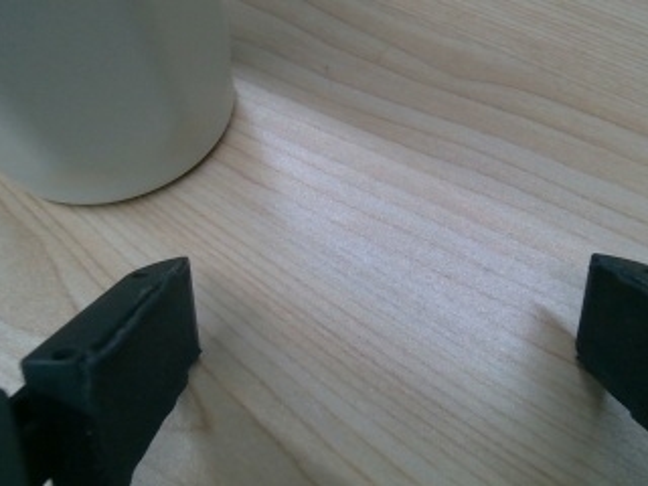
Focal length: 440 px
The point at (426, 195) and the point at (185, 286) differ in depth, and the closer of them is the point at (185, 286).
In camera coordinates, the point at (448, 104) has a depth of 13 cm.
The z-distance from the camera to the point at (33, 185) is 11 cm.
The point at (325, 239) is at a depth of 11 cm.
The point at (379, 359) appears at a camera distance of 10 cm.
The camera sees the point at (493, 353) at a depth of 10 cm.
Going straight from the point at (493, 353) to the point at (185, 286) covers 7 cm.
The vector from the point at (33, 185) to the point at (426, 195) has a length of 10 cm.
